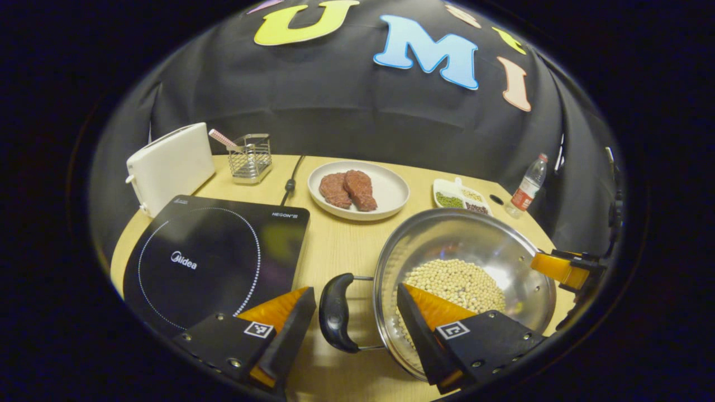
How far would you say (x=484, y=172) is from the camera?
1.950 ft

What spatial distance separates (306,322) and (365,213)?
8.35 inches

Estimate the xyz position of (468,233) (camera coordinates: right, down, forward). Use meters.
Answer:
(0.177, 0.051, 0.243)

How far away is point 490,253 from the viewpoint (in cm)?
23.0

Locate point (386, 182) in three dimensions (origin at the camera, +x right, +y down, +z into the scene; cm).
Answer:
(7.0, -6.1, 42.7)

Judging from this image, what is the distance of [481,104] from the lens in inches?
16.49

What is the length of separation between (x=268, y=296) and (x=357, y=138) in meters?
0.52

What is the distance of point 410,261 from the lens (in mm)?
216

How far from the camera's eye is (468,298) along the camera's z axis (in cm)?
17.7

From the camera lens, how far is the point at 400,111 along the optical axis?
0.47 metres

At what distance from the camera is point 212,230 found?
180 mm

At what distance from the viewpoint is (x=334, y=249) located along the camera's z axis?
0.26 meters

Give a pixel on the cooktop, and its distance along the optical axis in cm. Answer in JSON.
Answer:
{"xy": [212, 257], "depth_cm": 14.8}

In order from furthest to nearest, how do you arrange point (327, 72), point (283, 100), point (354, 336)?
1. point (283, 100)
2. point (327, 72)
3. point (354, 336)

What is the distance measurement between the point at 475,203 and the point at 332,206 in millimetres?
360

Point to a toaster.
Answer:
(167, 164)

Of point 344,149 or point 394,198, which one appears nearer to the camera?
point 394,198

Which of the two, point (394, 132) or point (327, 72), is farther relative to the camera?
point (394, 132)

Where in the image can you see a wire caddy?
(251, 159)

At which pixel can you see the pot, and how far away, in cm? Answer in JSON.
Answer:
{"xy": [463, 268], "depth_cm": 22.5}

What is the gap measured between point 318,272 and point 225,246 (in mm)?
128
